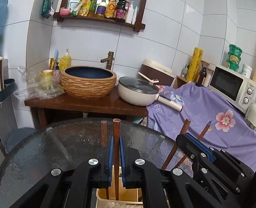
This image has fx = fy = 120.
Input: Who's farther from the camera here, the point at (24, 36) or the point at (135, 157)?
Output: point at (24, 36)
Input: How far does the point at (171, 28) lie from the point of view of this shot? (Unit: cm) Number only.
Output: 97.1
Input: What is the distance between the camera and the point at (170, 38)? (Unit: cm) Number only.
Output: 102.3
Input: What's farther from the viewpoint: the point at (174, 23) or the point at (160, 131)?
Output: point at (174, 23)
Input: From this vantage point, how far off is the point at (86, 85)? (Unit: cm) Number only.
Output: 63.1
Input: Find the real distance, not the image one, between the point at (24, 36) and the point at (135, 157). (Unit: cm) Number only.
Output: 79.2
